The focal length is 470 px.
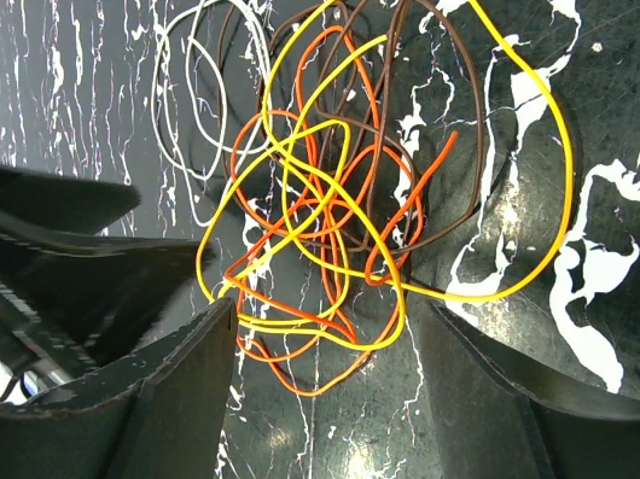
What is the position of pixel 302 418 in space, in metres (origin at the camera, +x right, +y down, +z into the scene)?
(-0.009, 0.097, 0.254)

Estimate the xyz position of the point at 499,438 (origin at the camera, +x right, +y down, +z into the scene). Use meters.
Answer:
(0.031, 0.034, 0.079)

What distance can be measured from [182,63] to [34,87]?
11.52 inches

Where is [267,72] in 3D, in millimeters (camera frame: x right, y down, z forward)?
(-27, -85, 244)

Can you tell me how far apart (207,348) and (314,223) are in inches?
5.02

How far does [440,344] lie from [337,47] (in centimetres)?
14.5

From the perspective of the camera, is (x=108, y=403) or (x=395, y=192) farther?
(x=395, y=192)

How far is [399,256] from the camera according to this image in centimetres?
20.0

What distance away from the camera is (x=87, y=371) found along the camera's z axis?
19.9 centimetres

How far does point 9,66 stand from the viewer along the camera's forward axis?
0.548 metres

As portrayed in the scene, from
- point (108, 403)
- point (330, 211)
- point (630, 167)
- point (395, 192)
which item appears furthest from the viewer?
point (330, 211)

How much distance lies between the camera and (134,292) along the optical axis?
0.212 meters

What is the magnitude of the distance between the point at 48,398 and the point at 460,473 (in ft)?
0.274

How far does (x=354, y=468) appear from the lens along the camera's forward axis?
0.231 meters

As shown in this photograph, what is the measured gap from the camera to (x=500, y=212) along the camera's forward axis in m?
0.168

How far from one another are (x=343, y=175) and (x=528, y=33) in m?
0.092

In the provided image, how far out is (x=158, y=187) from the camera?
33.6 centimetres

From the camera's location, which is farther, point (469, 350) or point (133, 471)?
point (469, 350)

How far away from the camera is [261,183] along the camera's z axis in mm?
258

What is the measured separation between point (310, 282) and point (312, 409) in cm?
6.9

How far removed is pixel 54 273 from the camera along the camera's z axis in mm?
187

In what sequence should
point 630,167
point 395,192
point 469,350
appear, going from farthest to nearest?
point 395,192 > point 630,167 > point 469,350

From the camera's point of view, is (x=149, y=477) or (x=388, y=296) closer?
(x=149, y=477)
